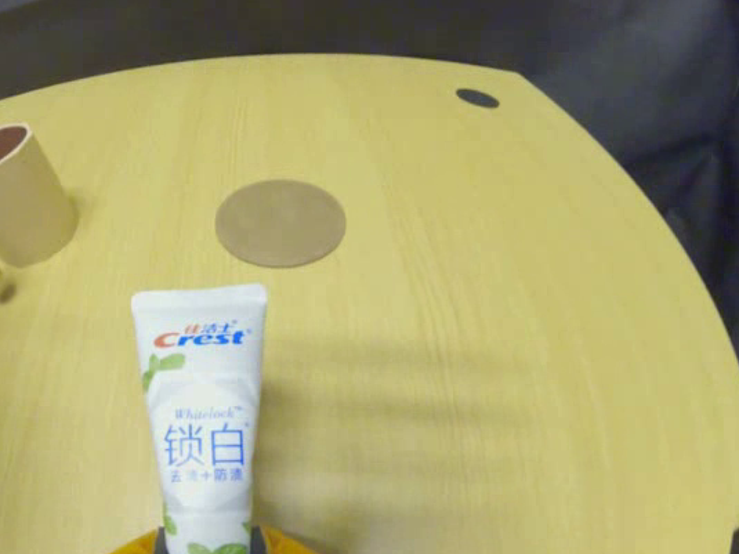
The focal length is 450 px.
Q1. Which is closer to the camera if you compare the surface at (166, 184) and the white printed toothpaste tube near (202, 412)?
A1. white printed toothpaste tube near (202, 412)

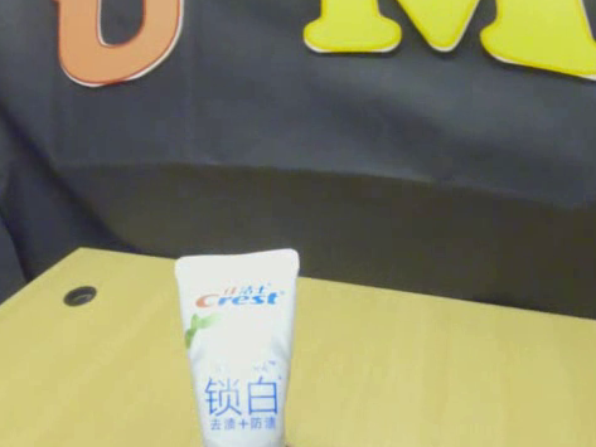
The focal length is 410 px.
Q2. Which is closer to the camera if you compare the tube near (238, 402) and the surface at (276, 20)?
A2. tube near (238, 402)

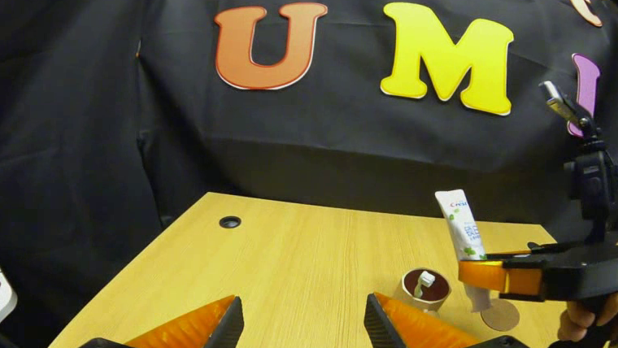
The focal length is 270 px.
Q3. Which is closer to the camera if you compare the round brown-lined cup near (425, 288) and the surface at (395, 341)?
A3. surface at (395, 341)

